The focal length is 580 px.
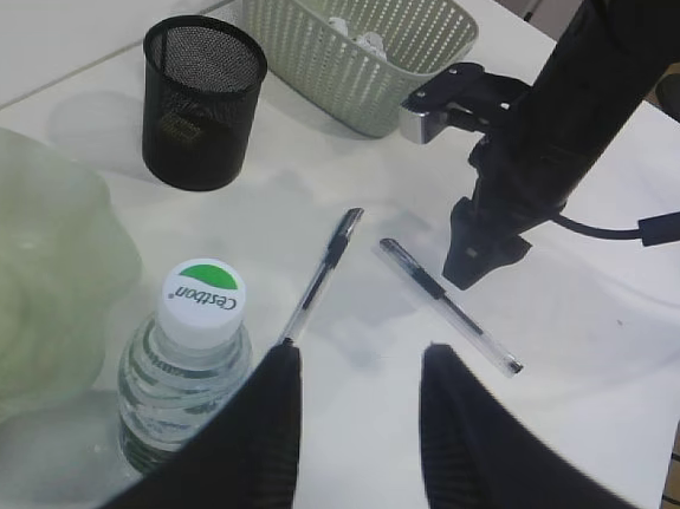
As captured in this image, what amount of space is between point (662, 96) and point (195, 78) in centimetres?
242.4

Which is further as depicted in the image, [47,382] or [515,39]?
[515,39]

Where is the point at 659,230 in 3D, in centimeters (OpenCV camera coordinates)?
(19.6, -1.5, 35.5)

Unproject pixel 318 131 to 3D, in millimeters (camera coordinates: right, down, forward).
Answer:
(-20, -117, 547)

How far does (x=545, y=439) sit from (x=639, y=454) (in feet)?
0.275

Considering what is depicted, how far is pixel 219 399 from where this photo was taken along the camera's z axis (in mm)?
253

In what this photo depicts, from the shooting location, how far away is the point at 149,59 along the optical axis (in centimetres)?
38.9

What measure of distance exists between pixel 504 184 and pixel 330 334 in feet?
0.553

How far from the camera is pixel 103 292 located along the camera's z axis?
1.169ft

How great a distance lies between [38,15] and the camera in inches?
20.38

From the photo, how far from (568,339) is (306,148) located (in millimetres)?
284

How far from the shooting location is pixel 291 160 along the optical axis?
517 mm

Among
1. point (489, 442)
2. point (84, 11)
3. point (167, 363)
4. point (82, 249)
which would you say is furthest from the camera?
point (84, 11)

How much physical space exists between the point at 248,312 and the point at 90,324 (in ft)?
0.359

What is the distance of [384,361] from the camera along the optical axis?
0.432 metres

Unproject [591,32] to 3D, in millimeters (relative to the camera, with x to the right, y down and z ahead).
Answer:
(121, -107, 275)

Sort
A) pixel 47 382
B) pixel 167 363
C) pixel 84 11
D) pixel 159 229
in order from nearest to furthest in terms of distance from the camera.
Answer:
pixel 167 363 < pixel 47 382 < pixel 159 229 < pixel 84 11

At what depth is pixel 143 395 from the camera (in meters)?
0.251

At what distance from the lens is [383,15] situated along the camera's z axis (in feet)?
2.028

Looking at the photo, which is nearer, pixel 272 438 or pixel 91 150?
pixel 272 438

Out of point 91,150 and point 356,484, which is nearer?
point 356,484

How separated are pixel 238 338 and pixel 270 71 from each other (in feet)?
1.312

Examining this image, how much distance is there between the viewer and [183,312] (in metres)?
0.213
